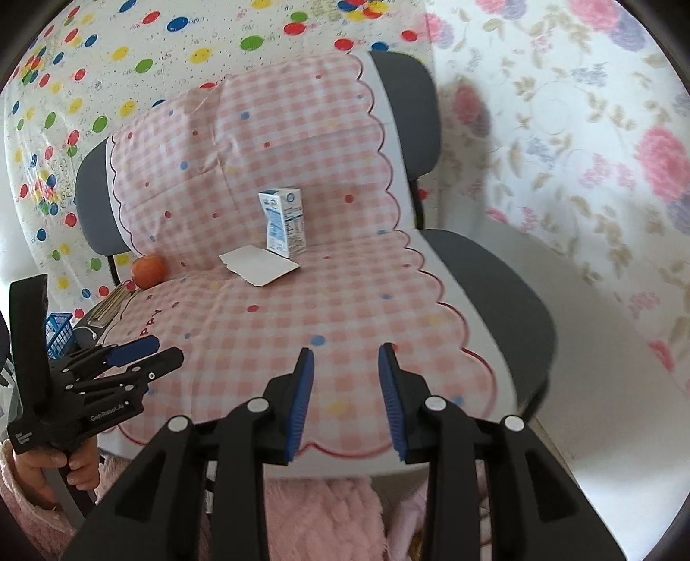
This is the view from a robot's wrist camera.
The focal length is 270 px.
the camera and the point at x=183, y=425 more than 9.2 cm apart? no
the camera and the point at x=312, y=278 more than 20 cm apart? yes
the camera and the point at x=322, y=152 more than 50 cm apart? no
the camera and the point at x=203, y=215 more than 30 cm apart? yes
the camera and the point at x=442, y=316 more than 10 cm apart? yes
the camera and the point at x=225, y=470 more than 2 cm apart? yes
